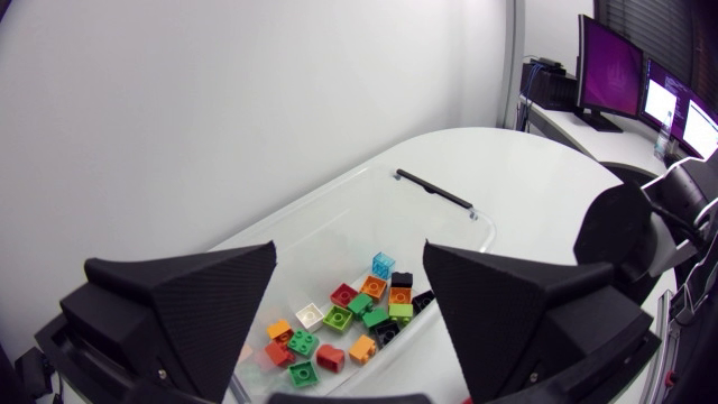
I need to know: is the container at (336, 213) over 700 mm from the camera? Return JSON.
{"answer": false}

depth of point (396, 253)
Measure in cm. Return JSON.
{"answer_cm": 37}

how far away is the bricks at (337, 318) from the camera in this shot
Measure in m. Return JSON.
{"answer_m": 0.32}

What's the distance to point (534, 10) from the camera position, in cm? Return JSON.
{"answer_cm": 122}

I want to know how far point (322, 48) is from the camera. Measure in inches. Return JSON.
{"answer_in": 19}

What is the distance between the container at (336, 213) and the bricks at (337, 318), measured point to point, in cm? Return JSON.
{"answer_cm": 15}

